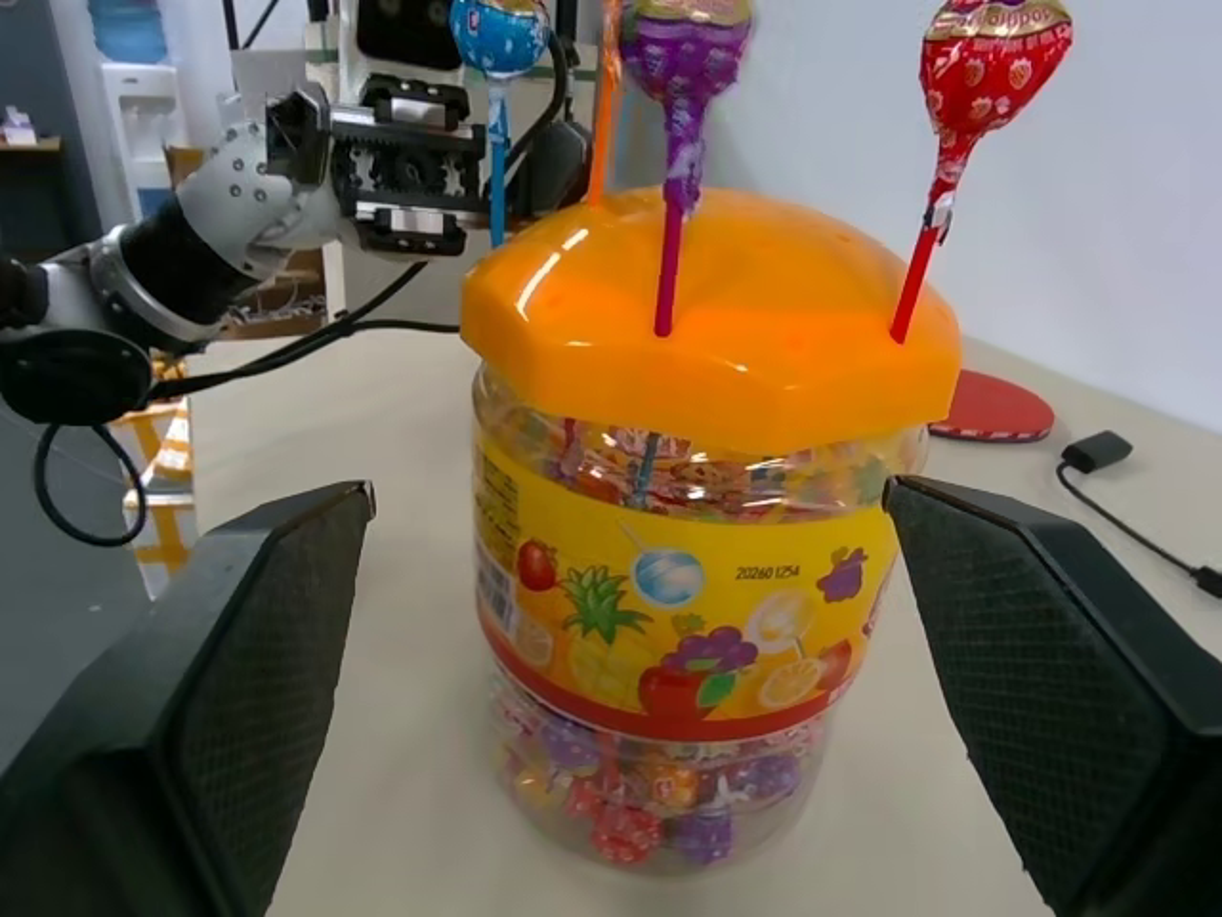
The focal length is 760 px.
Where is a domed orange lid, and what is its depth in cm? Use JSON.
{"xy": [778, 362], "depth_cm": 15.4}
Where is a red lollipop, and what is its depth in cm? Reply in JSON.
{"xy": [990, 52], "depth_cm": 14.0}
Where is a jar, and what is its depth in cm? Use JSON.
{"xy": [684, 539], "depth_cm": 17.6}
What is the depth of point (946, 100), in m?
0.15
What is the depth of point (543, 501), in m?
0.19
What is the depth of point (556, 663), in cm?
21.1
